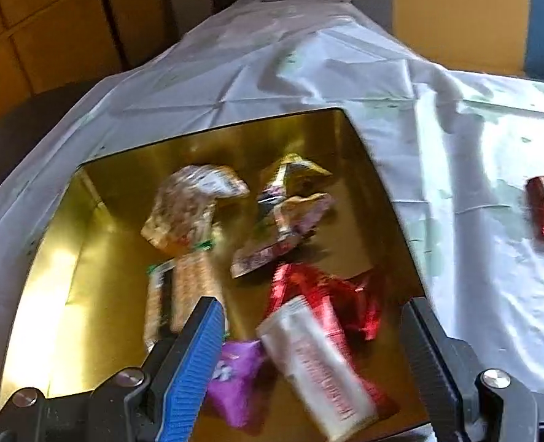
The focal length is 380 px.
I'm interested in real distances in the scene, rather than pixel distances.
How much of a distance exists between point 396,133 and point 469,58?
2.346 feet

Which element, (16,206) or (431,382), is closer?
(431,382)

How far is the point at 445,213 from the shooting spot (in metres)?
0.291

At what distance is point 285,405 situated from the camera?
21.1 centimetres

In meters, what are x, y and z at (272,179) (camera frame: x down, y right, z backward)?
(-0.031, 0.001, -0.284)

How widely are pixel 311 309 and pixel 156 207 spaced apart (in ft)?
0.574

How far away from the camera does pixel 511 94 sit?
39.4 centimetres

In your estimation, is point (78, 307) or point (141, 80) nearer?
point (78, 307)

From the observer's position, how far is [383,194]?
0.252 m

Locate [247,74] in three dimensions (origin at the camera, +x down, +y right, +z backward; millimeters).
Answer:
(-207, -38, -508)

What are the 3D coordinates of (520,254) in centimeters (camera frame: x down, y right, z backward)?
(2.8, 18.9, -24.4)

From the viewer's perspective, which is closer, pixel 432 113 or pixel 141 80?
pixel 432 113

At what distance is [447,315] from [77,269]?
314 mm

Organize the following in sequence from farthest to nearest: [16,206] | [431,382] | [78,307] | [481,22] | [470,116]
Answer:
[481,22]
[16,206]
[470,116]
[78,307]
[431,382]

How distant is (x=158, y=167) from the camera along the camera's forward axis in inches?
14.30

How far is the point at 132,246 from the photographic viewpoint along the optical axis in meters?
0.328

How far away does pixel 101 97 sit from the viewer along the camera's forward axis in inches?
23.12

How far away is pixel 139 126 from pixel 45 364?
0.335 m

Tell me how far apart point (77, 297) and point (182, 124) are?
0.828ft

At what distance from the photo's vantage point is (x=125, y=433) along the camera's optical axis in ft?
0.202

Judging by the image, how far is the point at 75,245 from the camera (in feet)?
1.077

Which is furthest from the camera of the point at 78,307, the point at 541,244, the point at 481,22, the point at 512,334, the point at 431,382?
the point at 481,22

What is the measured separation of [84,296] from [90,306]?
1.3 cm
